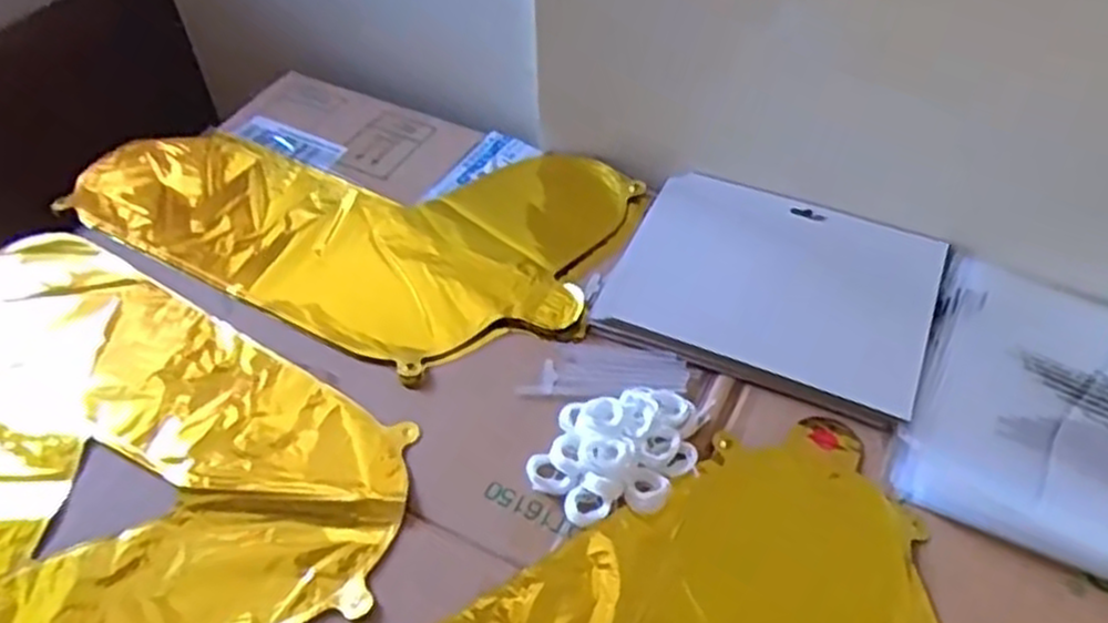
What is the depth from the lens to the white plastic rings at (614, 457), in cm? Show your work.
Edge pixels: (527, 460), (697, 459)
Real span across the view: about 9.7 cm
Apparent span = sqrt((697 - 527)^2 + (460 - 459)^2) = 170 px
Focal length: about 830 px
Distance from the camera = focal length * real span / apparent span = 830 * 9.7 / 170 = 47.4 cm
